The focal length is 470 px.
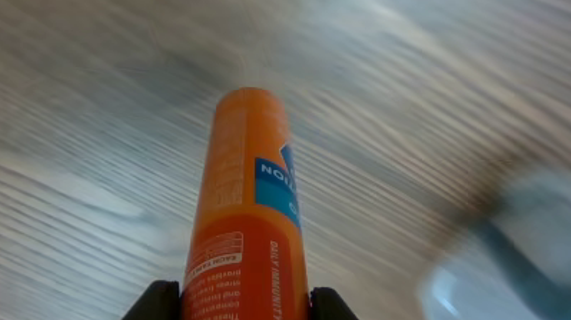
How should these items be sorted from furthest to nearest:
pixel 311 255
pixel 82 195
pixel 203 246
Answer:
pixel 311 255
pixel 82 195
pixel 203 246

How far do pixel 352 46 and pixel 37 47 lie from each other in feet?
0.511

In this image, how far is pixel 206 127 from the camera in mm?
242

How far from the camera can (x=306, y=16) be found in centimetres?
22.3

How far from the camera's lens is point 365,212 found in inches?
10.61

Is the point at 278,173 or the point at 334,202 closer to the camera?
the point at 278,173

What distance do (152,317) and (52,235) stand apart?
220 mm

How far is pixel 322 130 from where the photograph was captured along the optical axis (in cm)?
24.7

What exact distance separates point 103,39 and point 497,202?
230 millimetres

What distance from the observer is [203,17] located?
219 mm

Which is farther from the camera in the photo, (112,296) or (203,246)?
(112,296)

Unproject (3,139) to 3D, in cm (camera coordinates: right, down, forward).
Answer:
(-15.1, -1.1, 23.6)

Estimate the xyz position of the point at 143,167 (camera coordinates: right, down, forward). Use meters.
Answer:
(-0.078, 0.004, 0.249)

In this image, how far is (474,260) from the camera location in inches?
11.37

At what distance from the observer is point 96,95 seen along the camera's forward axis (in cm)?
23.0

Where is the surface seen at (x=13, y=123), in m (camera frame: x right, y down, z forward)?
(-0.144, -0.019, 0.233)

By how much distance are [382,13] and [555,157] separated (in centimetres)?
12.7

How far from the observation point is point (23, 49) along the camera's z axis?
218 millimetres

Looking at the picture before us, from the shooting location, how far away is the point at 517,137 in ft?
0.845

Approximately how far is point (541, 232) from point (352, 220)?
11.0 cm

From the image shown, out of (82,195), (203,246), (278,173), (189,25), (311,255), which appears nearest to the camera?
(203,246)

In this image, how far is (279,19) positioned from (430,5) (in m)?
0.072

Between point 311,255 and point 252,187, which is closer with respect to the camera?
point 252,187
